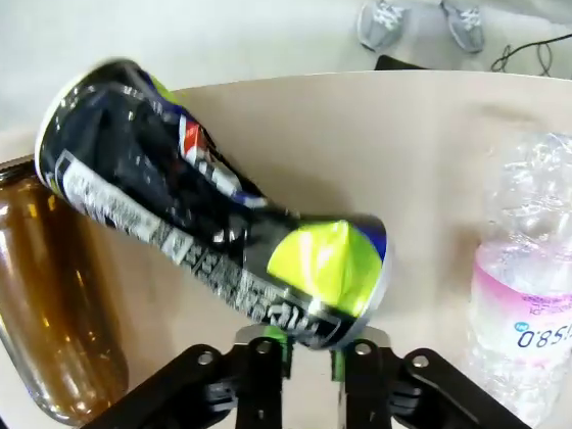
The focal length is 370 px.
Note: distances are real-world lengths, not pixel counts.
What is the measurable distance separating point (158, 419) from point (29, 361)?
0.263 feet

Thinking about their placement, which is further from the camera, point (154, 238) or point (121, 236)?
point (121, 236)

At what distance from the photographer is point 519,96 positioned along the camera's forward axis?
0.12m

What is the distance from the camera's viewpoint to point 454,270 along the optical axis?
5.93 inches

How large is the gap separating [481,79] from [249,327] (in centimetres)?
12.7

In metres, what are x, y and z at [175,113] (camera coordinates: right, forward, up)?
(-0.033, 0.105, 0.030)

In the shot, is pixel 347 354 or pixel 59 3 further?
pixel 59 3

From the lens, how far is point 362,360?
0.338ft

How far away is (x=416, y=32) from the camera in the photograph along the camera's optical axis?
886 mm

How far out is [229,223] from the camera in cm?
10.4

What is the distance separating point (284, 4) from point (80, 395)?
1.00 metres

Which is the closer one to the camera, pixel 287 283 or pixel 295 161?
pixel 287 283

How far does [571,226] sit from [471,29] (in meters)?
0.99

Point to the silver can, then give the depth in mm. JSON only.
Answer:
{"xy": [210, 231], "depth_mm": 104}

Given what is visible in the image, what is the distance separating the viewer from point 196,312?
163mm

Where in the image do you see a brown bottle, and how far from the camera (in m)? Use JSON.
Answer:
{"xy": [47, 293], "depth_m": 0.119}

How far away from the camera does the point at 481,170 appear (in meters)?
0.14

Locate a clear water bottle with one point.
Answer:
(537,272)

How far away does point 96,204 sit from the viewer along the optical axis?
0.10m

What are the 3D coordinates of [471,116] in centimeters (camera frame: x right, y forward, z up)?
(7.3, 13.0, 3.8)
